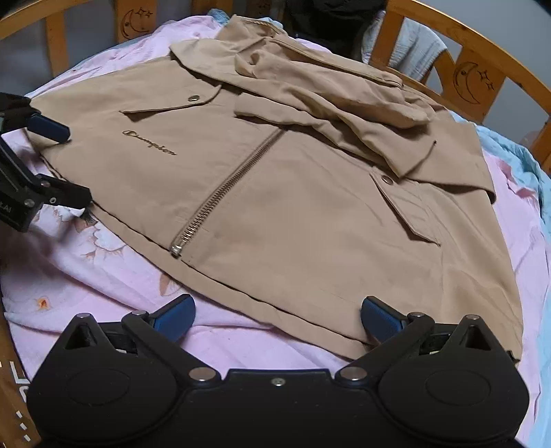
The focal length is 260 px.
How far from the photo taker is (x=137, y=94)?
222mm

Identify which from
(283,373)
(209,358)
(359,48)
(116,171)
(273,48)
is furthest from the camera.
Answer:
(359,48)

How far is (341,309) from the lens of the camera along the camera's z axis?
13.1 cm

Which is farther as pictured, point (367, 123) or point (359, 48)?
point (359, 48)

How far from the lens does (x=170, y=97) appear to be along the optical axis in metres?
0.236

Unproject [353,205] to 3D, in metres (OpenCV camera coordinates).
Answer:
(0.057, -0.023, 0.188)

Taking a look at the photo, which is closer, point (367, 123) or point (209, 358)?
point (209, 358)

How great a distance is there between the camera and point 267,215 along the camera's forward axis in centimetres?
16.2

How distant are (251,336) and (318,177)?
13.2 centimetres

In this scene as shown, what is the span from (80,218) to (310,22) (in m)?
0.939

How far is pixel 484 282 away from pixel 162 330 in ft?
0.766

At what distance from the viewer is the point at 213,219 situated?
0.149 meters

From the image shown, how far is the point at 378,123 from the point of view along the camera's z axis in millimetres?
273

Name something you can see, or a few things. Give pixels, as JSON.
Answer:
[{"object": "light blue cover", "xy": [517, 159]}]

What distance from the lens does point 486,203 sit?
21.5cm

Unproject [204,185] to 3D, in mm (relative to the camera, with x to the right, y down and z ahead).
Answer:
(-49, -34, 164)

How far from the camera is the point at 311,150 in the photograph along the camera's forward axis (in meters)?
0.221

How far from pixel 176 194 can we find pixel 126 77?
0.221 m
